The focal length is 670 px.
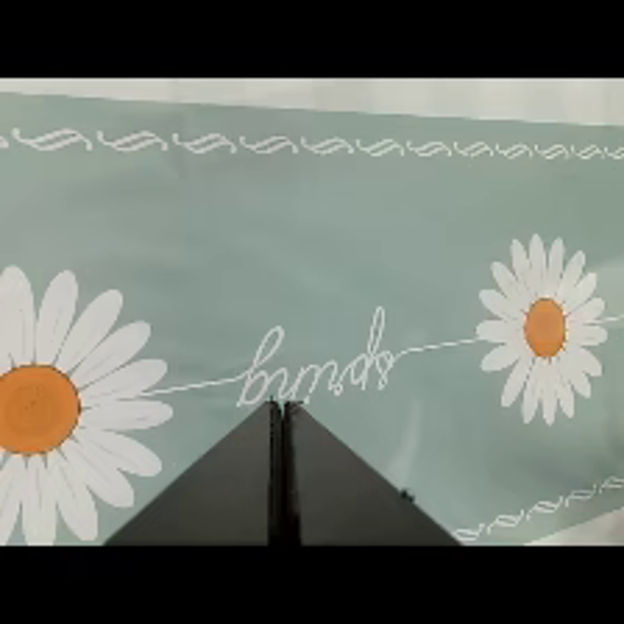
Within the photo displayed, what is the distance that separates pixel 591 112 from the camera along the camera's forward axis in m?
0.461

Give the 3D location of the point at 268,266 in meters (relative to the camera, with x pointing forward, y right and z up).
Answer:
(0.337, -0.011, 0.029)

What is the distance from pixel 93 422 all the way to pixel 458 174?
0.253 m

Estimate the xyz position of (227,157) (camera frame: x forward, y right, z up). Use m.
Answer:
(0.327, -0.031, 0.081)

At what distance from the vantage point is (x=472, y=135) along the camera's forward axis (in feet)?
1.332

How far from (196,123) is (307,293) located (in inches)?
3.96

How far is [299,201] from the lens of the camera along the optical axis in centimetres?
34.7

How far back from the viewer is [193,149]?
31.9 cm

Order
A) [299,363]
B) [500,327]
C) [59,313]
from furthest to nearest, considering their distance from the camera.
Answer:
[500,327]
[299,363]
[59,313]

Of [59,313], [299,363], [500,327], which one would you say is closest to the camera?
[59,313]

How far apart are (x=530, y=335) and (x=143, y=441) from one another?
257 millimetres

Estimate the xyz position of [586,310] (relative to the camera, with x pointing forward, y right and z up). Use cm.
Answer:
(45.5, 20.1, 0.9)

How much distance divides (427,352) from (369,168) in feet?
0.360

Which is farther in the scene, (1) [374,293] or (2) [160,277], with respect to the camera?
(1) [374,293]

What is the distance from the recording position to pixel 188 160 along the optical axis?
317 mm

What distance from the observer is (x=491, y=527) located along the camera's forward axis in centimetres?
40.7

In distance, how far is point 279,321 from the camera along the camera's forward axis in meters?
0.340

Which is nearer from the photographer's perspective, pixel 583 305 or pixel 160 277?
pixel 160 277

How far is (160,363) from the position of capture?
30.9 cm

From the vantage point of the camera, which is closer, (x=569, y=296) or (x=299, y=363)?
(x=299, y=363)

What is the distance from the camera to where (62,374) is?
28.7 cm

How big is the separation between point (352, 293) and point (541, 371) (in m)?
0.155

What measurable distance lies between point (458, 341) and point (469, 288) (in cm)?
3.3
